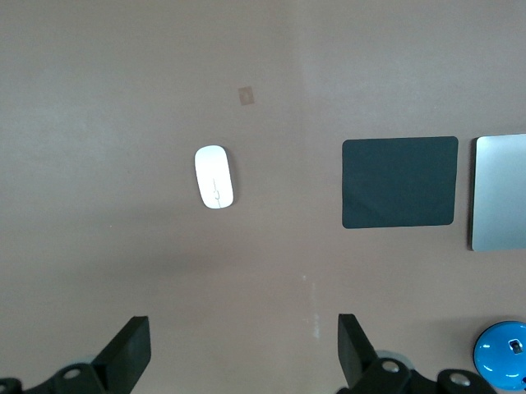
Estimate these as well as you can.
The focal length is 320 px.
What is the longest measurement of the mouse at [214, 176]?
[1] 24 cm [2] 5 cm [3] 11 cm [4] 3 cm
[3] 11 cm
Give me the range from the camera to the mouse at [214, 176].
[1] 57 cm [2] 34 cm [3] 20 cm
[1] 57 cm
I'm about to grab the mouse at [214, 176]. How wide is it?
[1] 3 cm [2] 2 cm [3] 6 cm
[3] 6 cm
